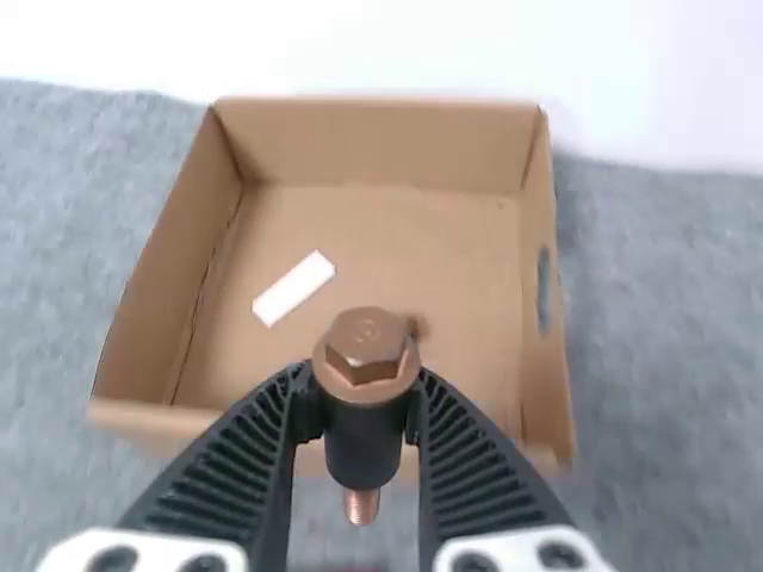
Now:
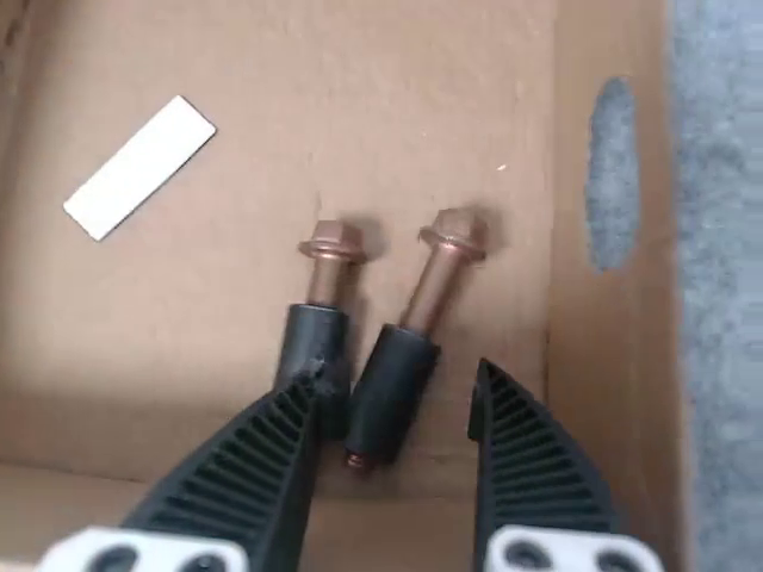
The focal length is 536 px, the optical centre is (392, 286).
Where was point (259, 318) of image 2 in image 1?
hidden
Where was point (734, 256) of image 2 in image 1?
[628, 339]
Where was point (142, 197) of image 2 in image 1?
[295, 304]
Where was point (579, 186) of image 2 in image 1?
[532, 296]
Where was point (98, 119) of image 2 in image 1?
[272, 265]
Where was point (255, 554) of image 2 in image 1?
on the gripper
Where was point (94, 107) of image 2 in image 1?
[270, 260]
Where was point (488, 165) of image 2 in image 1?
[484, 290]
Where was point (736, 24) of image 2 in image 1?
[621, 220]
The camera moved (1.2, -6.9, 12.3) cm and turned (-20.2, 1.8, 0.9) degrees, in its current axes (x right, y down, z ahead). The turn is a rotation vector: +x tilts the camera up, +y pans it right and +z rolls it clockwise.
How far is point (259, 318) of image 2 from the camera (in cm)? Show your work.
Match in image 1: hidden, so can't triangulate
Estimated depth ≈ 16.6 cm
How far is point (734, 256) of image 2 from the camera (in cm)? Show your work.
Match in image 1: (628, 339)
Lens distortion: small
Corrected for the turn = (628, 339) rotated by (20.2, -1.8, -0.9) degrees = (614, 144)
Shift in x = 614 - 734 = -120 px
Pixels from centre = 614 - 392 = 222 px
Depth = (focal length × move right - pixels from centre × move ahead) / shift = (536 × 1.2 - 222 × 12.3) / (-120) = (643.2 - 2730.6) / (-120) = -2087.4 / (-120) = 17.4 cm
